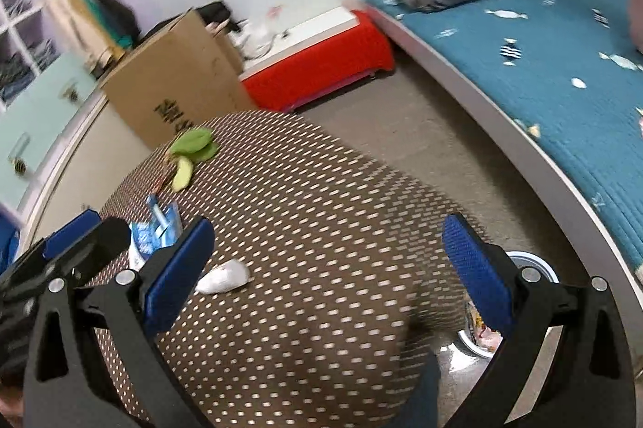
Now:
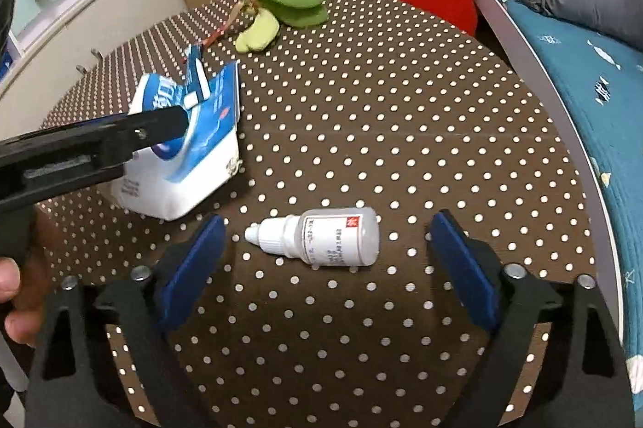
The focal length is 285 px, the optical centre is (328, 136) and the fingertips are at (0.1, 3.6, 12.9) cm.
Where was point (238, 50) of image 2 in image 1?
[176, 190]
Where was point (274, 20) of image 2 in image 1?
[188, 163]
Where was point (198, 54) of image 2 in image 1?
[155, 200]
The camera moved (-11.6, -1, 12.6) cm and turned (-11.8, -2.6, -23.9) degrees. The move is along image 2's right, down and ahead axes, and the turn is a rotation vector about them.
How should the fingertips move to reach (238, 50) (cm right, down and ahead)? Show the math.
Same point in image 1: (176, 190)
Lens distortion: too large to triangulate
Depth by eye ≈ 23.5 cm
Right of the camera ≈ -8.0 cm
Down from the camera ≈ -7.6 cm
Offset = (right, down, depth) - fingertips = (-8.0, -7.6, 23.5) - (0.1, 3.6, 12.9) = (-8.1, -11.2, 10.6) cm
Would closing now pinch that exact spot? no
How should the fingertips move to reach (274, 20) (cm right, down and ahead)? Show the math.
Same point in image 1: (188, 163)
Lens distortion: too large to triangulate
Depth by eye ≈ 24.0 cm
Right of the camera ≈ -5.0 cm
Down from the camera ≈ -10.6 cm
Offset = (right, down, depth) - fingertips = (-5.0, -10.6, 24.0) - (0.1, 3.6, 12.9) = (-5.1, -14.2, 11.1) cm
Would closing now pinch that exact spot? no
